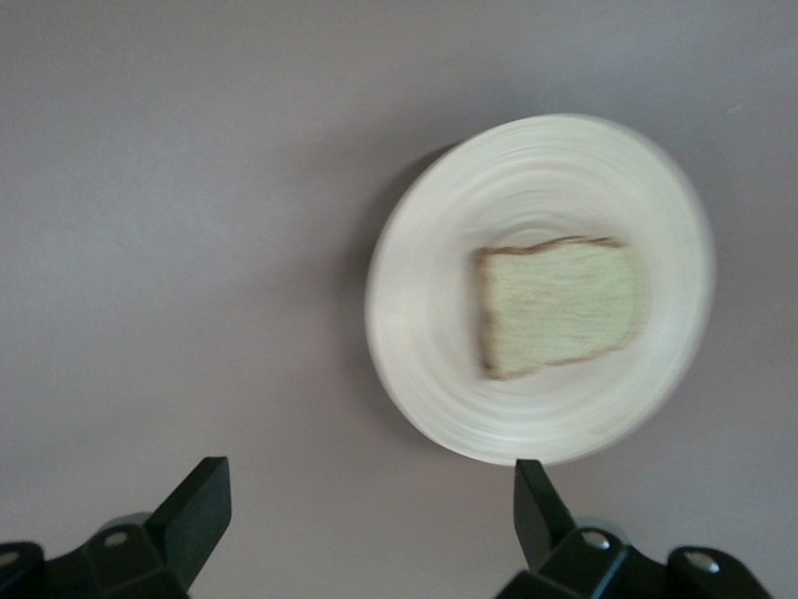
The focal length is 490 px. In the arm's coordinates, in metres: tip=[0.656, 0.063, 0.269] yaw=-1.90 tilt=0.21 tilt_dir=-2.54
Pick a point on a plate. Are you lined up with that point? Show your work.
Plate: at (539, 180)
Going straight down, the gripper lands at: (339, 312)
Gap right in the picture: about 0.171 m
Gap up in the picture: about 0.110 m
Picture right, in the arm's axes = (cos(yaw), sin(yaw)) = (cos(-1.90), sin(-1.90)) = (-0.323, -0.946)
Picture up, in the arm's axes = (-sin(yaw), cos(yaw)) = (0.946, -0.323)
Move = gap right * picture right + gap up * picture up = 0.171 * (-0.323, -0.946) + 0.110 * (0.946, -0.323) = (0.049, -0.197) m
Target = tip + move = (0.656, 0.063) + (0.049, -0.197) = (0.705, -0.134) m
Length of the move = sqrt(0.049^2 + (-0.197)^2) = 0.203 m
Lined up (within 0.02 m)? 0.203 >= 0.02, so no
